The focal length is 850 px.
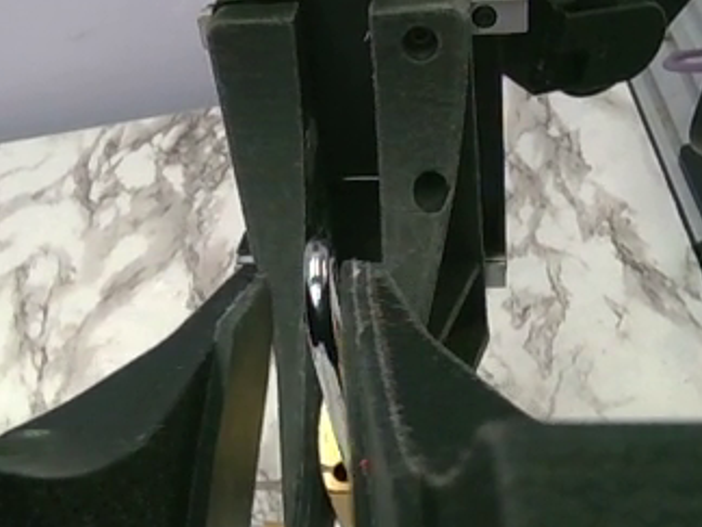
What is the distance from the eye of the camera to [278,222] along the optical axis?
194mm

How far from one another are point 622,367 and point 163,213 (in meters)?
0.385

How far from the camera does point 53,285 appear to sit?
26.91 inches

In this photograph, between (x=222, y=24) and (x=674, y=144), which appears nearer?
(x=222, y=24)

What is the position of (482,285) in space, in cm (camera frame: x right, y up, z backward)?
(3.5, -0.5, -23.0)

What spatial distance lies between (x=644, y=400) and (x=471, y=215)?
353mm

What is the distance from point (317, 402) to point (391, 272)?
0.033m

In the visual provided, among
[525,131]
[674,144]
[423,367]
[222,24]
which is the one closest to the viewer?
[423,367]

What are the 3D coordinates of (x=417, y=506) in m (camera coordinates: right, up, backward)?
(0.003, -0.012, -0.045)

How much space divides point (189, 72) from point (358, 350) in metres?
0.769

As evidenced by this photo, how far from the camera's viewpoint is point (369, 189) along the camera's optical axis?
21.5 cm

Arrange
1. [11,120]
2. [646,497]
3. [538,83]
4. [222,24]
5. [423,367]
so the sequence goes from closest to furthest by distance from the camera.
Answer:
[646,497]
[423,367]
[222,24]
[538,83]
[11,120]

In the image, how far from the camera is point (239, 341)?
0.356ft

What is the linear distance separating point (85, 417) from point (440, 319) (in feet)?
0.446

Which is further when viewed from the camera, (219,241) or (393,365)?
(219,241)

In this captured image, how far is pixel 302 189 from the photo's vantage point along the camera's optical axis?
19.3cm

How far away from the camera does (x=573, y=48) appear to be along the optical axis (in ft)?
0.948

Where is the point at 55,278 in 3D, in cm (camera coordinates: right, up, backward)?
(-23.9, -1.1, -68.7)

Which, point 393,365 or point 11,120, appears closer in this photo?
point 393,365

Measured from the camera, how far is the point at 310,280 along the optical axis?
7.62 inches

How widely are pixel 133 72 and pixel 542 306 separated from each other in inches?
18.76

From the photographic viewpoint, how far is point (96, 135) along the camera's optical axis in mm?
804

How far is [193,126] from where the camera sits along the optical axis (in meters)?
0.780
